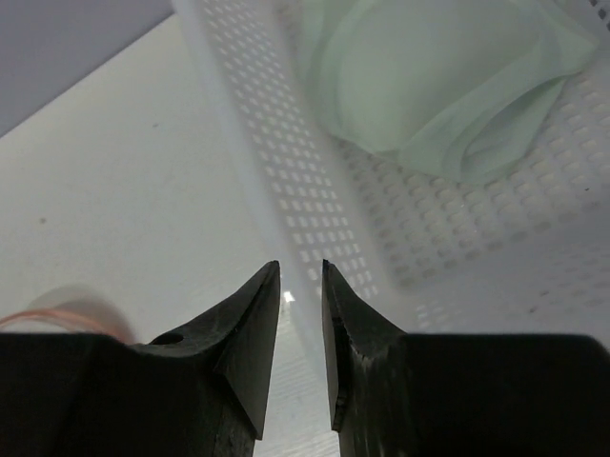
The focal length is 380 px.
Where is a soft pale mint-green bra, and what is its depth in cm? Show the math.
Location: (443, 88)
Edges: (306, 91), (559, 91)
Span in the image = 559 - 306 = 253 px
Physical span ≈ 17.6 cm
Distance from the camera = focal length * physical span / span in the image = 380 * 17.6 / 253 = 26.4 cm
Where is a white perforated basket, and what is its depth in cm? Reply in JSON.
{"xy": [509, 254], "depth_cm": 25.2}
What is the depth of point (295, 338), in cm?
28.9
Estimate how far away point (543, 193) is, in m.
0.25
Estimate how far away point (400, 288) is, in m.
0.27
